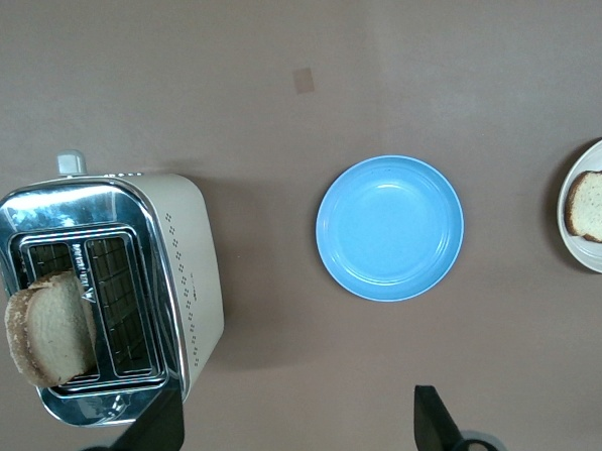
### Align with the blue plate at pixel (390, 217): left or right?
right

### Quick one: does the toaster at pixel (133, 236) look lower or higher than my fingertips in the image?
higher

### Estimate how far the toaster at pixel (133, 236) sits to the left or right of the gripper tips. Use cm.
16.6 cm left

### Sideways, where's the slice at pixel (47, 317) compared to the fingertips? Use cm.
23.9 cm left

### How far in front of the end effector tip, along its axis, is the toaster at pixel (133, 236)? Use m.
0.197 m

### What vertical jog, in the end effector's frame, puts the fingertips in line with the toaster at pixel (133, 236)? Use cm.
5.4 cm up

